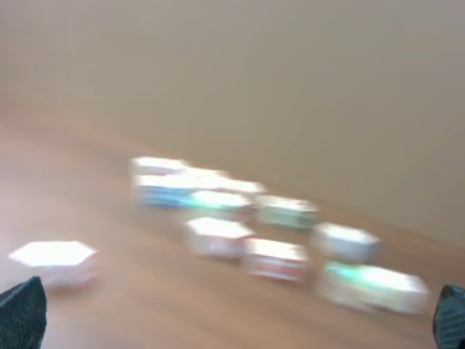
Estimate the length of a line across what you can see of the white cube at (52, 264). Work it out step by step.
Real size ≈ 4.2 cm
Edge pixels: (52, 241), (52, 286)
Size in the image = 286 − 241 = 45 px
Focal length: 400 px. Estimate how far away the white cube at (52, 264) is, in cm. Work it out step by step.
Distance = focal length × real size ÷ size in the image = 400 × 4.2 ÷ 45 = 37.3 cm
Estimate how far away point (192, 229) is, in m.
0.505
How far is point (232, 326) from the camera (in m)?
0.365
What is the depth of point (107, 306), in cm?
36.1
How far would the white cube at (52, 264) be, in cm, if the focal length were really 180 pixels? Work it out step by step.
Distance = focal length × real size ÷ size in the image = 180 × 4.2 ÷ 45 = 16.8 cm
